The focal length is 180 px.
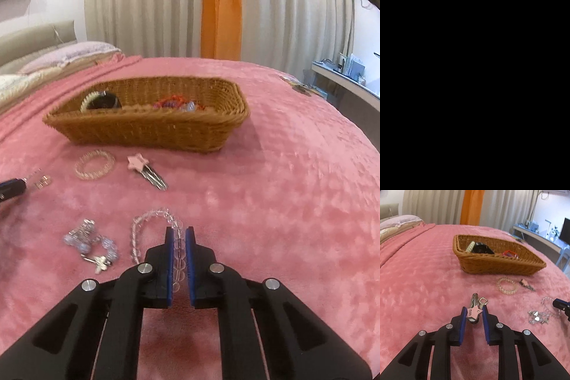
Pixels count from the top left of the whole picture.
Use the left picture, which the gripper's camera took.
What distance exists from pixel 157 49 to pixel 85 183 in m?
2.020

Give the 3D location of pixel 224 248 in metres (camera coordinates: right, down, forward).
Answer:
(0.027, 0.045, 0.133)

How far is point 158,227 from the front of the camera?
14.5 cm

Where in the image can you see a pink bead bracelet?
[93,168]

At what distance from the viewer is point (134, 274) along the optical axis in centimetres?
7.3

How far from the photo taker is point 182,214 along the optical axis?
154mm

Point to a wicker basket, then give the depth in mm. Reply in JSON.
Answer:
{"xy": [151, 131], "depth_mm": 195}

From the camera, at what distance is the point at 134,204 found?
0.528 ft

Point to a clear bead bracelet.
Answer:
(151,219)

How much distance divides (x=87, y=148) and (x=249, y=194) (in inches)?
8.87

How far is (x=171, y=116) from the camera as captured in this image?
0.540 feet

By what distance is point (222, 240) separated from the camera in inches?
5.41

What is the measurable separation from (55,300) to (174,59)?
1.291m

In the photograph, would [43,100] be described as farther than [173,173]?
Yes

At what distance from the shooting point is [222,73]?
616 mm

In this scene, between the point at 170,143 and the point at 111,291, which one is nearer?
the point at 111,291

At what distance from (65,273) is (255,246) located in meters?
0.156

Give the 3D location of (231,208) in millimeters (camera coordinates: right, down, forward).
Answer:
(38, 17, 159)

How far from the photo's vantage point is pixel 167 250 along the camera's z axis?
0.302ft

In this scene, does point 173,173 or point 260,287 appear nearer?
point 260,287

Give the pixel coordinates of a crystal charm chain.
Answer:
(90, 245)
